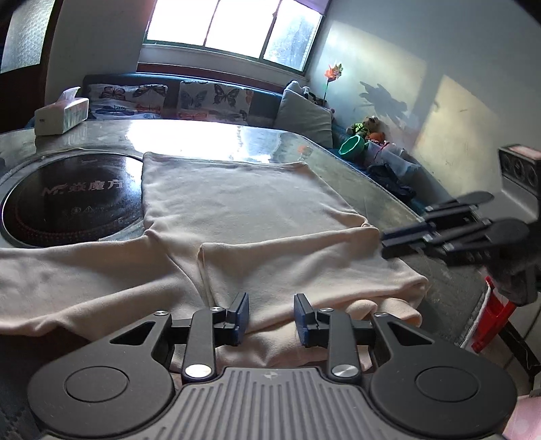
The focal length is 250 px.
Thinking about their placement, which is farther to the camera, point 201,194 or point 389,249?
point 201,194

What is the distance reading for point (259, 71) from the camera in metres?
2.44

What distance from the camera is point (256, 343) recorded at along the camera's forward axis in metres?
0.14

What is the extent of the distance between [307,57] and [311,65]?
0.14m

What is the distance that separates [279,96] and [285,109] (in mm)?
142

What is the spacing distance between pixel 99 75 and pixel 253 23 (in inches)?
74.59

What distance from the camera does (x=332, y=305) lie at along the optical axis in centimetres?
17.6

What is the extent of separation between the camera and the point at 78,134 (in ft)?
1.16

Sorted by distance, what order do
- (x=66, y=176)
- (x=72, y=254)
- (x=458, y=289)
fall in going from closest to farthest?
(x=72, y=254) → (x=66, y=176) → (x=458, y=289)

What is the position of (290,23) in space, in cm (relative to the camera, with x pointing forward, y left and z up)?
(227.8, -23.2, 268.3)

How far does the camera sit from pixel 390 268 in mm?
256

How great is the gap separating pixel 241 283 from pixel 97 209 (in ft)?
0.58

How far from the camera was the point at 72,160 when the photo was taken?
0.915 ft

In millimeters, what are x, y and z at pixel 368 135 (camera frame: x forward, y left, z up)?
(2157, -930, 994)

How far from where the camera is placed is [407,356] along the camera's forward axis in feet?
0.20

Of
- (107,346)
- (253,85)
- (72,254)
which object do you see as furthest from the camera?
(253,85)

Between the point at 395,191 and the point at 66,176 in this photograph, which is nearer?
the point at 66,176

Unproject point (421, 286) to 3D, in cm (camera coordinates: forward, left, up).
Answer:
(21.4, -14.7, -4.7)

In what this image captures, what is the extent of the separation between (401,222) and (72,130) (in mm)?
690

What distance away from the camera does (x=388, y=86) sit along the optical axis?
1923mm

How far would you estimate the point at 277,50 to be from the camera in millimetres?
2474

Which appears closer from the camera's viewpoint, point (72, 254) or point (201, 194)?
point (72, 254)

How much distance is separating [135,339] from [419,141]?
234.9cm
